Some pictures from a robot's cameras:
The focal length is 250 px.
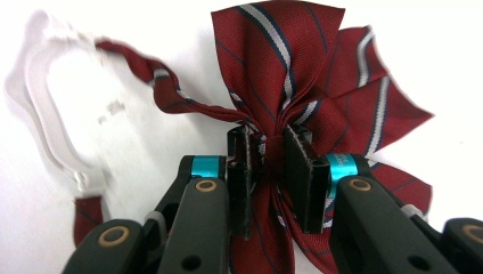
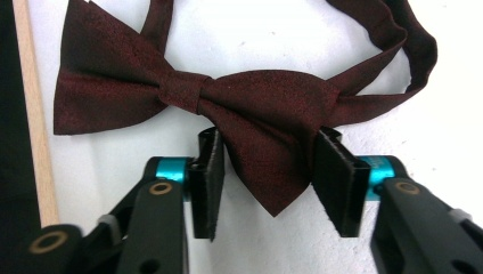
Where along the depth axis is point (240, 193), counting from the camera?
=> 109mm
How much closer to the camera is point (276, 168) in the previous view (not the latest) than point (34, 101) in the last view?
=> 37mm
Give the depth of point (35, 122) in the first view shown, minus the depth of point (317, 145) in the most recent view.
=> 38mm
